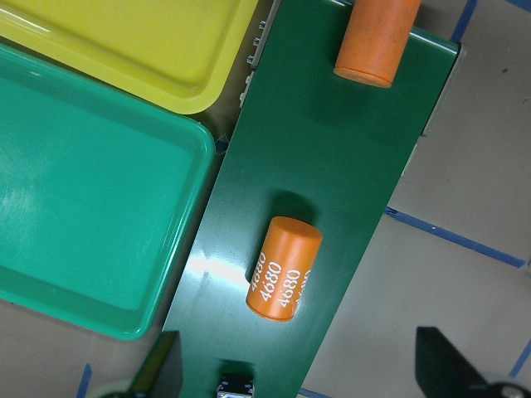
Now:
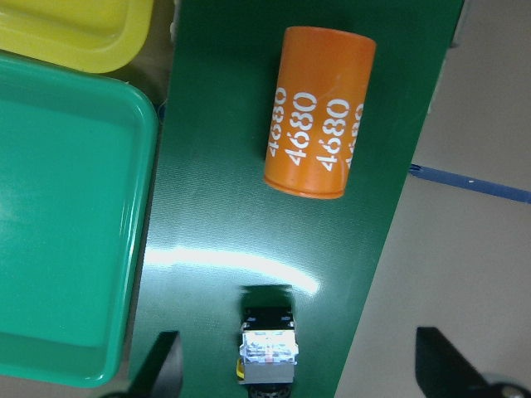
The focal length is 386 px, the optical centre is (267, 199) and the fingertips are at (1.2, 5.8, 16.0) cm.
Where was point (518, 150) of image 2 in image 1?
[472, 210]
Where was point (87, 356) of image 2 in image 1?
[125, 317]
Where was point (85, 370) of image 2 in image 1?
[122, 326]
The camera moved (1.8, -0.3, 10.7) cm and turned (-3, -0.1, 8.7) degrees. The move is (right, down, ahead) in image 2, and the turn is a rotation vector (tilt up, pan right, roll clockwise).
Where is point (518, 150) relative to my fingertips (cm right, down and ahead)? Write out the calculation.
In image 1: (472, 210)
Lens distortion: small
Without the rotation = (472, 210) rotated by (3, 0.1, -8.7) degrees = (471, 159)
Disparity in x = 471 − 518 = -47 px
Pixels from centre = 471 − 267 = 204 px
Depth = (focal length × move right − pixels from centre × move ahead) ÷ disparity = (386 × 1.8 − 204 × 10.7) ÷ (-47) = (694.8 − 2182.8) ÷ (-47) = -1488 ÷ (-47) = 31.7 cm
Right of the camera = (x − centre x) × depth ÷ focal length = (518 − 267) × 31.7 ÷ 386 = 20.6 cm
Down from the camera = (y − centre y) × depth ÷ focal length = (150 − 199) × 31.7 ÷ 386 = -4.0 cm
From the fingertips = (right, down, depth) − fingertips = (20.6, -4.0, 31.7) − (1.2, 5.8, 16.0) = (19.4, -9.8, 15.7) cm
Would the fingertips close on that exact spot? no
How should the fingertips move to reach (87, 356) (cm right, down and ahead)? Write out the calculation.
In image 1: (125, 317)
Lens distortion: small
Without the rotation = (125, 317) rotated by (3, 0.1, -8.7) degrees = (146, 315)
Disparity in x = 146 − 87 = 59 px
Pixels from centre = 146 − 267 = -121 px
Depth = (focal length × move right − pixels from centre × move ahead) ÷ disparity = (386 × 1.8 − (-121) × 10.7) ÷ 59 = (694.8 − (-1294.7)) ÷ 59 = 1989.5 ÷ 59 = 33.7 cm
Right of the camera = (x − centre x) × depth ÷ focal length = (87 − 267) × 33.7 ÷ 386 = -15.7 cm
Down from the camera = (y − centre y) × depth ÷ focal length = (356 − 199) × 33.7 ÷ 386 = 13.7 cm
From the fingertips = (right, down, depth) − fingertips = (-15.7, 13.7, 33.7) − (1.2, 5.8, 16.0) = (-16.9, 7.9, 17.7) cm
Would the fingertips close on that exact spot? no
